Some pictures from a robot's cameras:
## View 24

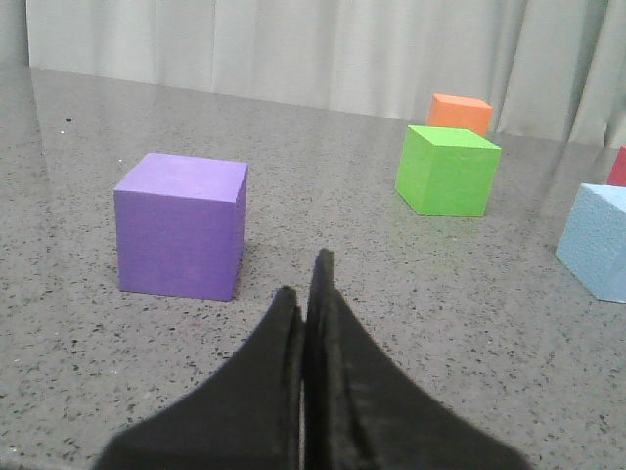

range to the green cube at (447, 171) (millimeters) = 392
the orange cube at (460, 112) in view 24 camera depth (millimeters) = 575
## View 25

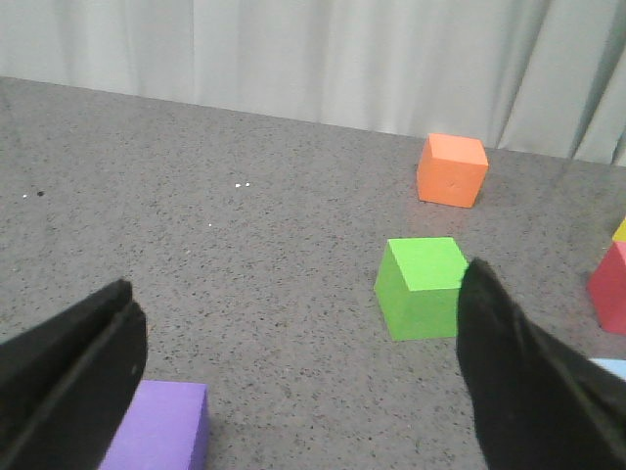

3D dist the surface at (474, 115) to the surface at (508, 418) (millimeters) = 645
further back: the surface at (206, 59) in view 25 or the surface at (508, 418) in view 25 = surface at (206, 59) in view 25
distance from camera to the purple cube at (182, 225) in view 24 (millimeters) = 244
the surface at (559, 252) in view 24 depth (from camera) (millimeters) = 361
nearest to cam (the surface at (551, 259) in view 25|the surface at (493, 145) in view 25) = surface at (551, 259) in view 25
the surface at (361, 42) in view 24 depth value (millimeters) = 712
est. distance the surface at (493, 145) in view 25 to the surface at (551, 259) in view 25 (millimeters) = 237
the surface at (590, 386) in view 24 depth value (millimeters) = 236
